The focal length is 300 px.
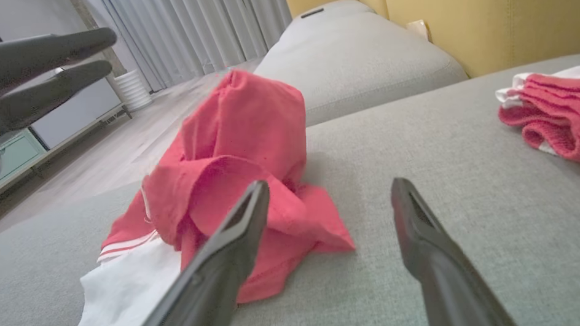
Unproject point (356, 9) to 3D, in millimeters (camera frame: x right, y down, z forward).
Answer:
(354, -826, 1597)

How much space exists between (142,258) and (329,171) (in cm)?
18.3

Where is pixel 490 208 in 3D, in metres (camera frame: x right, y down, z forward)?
(0.134, 0.030, 0.187)

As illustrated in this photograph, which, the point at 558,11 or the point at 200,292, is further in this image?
the point at 558,11

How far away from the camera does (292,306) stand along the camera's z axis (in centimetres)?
18.5

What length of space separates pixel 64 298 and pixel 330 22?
136.8cm

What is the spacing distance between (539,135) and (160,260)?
0.327 metres

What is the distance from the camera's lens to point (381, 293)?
0.169 meters

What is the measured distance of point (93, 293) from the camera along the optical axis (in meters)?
0.262

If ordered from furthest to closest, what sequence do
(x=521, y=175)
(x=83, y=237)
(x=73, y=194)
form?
(x=73, y=194), (x=83, y=237), (x=521, y=175)

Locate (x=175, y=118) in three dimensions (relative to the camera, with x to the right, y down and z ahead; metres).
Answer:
(-0.880, -0.343, 2.470)

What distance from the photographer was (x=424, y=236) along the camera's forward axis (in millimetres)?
76

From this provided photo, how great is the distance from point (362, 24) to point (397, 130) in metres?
0.883

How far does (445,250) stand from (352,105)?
546mm

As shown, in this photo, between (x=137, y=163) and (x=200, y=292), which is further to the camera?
(x=137, y=163)

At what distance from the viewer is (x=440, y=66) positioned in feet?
1.883

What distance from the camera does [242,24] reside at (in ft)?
11.809

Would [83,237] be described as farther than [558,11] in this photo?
No

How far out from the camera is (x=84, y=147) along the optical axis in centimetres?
273.9

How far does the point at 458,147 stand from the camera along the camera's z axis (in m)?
0.252

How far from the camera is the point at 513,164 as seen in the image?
0.693 ft

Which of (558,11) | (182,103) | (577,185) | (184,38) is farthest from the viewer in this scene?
(184,38)

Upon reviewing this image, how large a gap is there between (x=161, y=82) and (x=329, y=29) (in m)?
3.418
